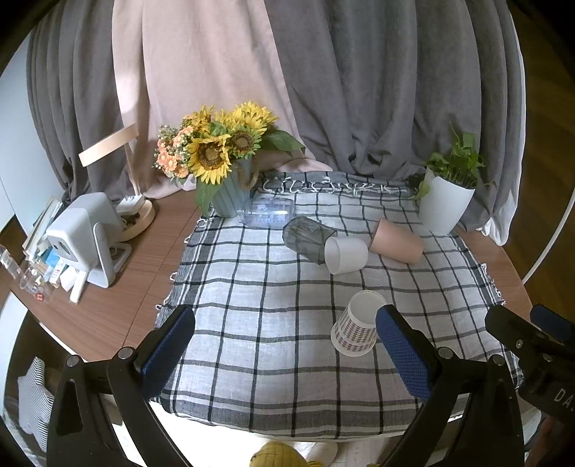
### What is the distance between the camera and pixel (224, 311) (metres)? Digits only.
0.355

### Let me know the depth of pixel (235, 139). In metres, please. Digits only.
0.370

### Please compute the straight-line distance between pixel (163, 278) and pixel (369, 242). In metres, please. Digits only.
0.453

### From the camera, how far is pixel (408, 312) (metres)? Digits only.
0.334

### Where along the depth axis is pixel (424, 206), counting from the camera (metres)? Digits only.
0.480

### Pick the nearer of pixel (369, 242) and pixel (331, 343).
pixel (331, 343)

